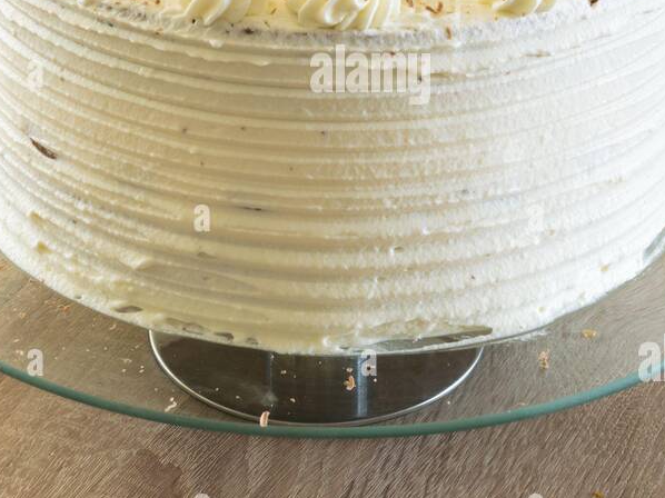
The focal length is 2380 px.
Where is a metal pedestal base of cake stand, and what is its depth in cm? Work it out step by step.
Position in the image: (308, 379)
Edge pixels: (164, 370), (458, 385)
Size in the image = sqrt((458 - 164)^2 + (385 - 370)^2) = 294 px
True size: about 10.1 cm
Distance from the camera = focal length * true size / size in the image = 2380 * 10.1 / 294 = 81.8 cm
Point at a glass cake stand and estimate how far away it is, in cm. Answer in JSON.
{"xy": [275, 384], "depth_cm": 81.5}
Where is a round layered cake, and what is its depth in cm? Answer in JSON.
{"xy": [330, 42], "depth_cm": 74.5}
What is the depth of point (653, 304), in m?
0.817
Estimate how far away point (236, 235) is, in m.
0.770
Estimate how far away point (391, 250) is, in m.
0.774
